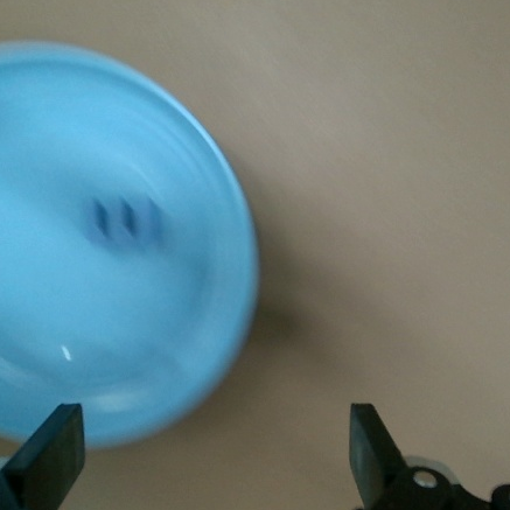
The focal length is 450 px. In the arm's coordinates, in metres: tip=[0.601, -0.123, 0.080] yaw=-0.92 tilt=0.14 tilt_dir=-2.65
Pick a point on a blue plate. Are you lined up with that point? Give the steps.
Blue plate: at (62, 239)
Spot straight below the gripper: (228, 338)
Gap right in the image ≈ -0.087 m
Gap up in the image ≈ 0.047 m
Image right, in the arm's axes = (cos(yaw), sin(yaw)) = (cos(-0.92), sin(-0.92)) = (0.606, -0.796)
Image up, in the arm's axes = (-sin(yaw), cos(yaw)) = (0.796, 0.606)
Move = gap right × image right + gap up × image up = -0.087 × (0.606, -0.796) + 0.047 × (0.796, 0.606) = (-0.015, 0.098) m
New position = tip + move = (0.601, -0.123) + (-0.015, 0.098) = (0.586, -0.025) m
Length of the move = √((-0.015)² + 0.098²) = 0.099 m
Lined up (within 0.02 m)? 0.099 ≥ 0.02, so no
